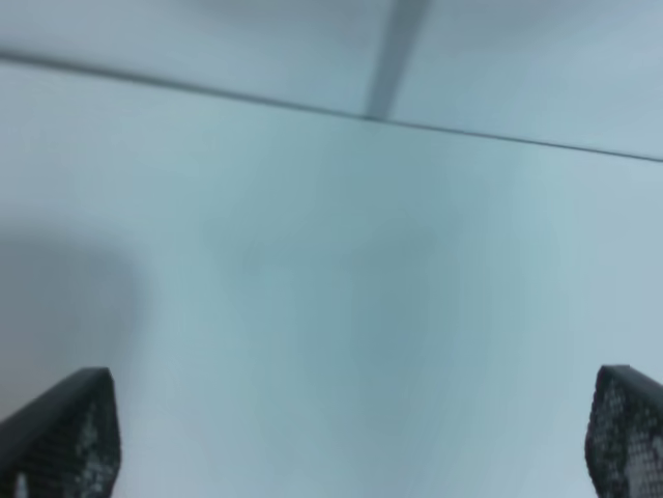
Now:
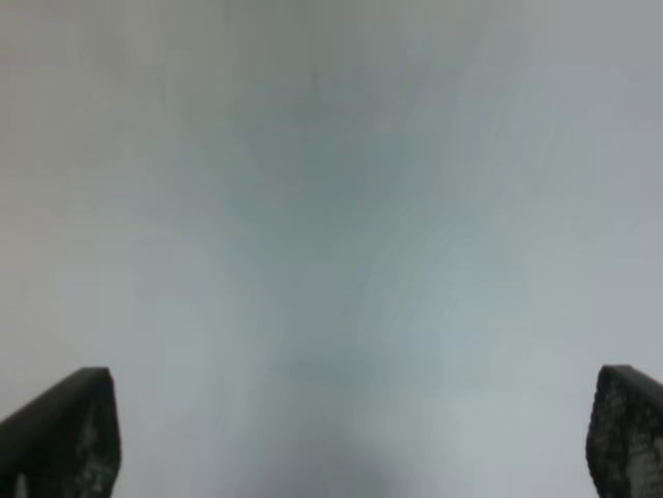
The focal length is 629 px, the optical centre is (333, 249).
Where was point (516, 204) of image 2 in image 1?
out of view
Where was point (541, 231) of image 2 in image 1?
out of view
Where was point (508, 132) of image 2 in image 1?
out of view
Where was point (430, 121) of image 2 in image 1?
out of view
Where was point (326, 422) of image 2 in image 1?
out of view
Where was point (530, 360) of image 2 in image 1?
out of view
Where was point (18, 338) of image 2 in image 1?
out of view
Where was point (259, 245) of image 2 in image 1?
out of view
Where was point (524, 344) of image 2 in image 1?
out of view
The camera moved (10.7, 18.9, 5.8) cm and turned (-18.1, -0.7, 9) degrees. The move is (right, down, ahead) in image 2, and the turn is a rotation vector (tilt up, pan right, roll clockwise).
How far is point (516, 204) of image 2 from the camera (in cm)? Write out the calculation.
In image 1: out of view, so can't triangulate
Estimated depth ≈ 33.0 cm
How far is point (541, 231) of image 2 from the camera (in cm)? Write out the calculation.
In image 1: out of view, so can't triangulate
Estimated depth ≈ 33.3 cm
